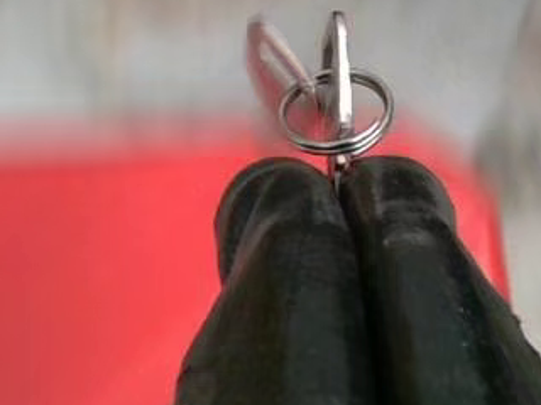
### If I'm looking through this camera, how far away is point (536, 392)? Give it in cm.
6.2 cm.

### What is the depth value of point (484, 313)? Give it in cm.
6.3 cm.

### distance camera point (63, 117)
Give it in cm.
75.2 cm.

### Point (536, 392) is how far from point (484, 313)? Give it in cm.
0.8 cm.

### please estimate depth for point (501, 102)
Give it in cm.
75.4 cm.

